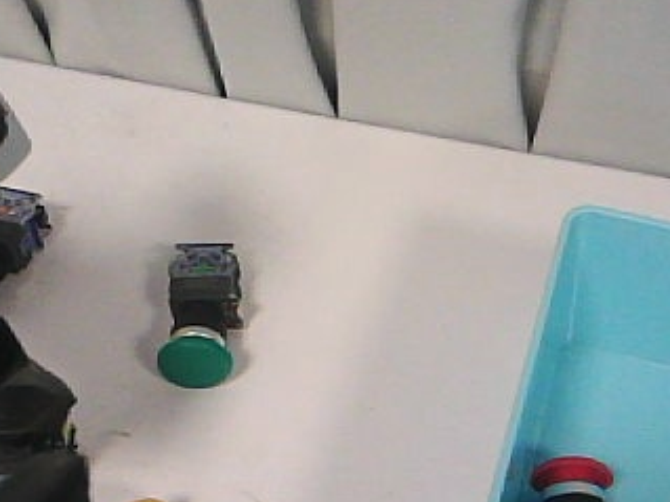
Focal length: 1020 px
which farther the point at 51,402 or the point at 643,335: the point at 643,335
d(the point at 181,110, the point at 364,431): 273 mm
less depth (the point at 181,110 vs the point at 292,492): the point at 292,492
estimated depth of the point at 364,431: 527 mm
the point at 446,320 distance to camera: 571 mm
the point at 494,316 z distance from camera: 570 mm
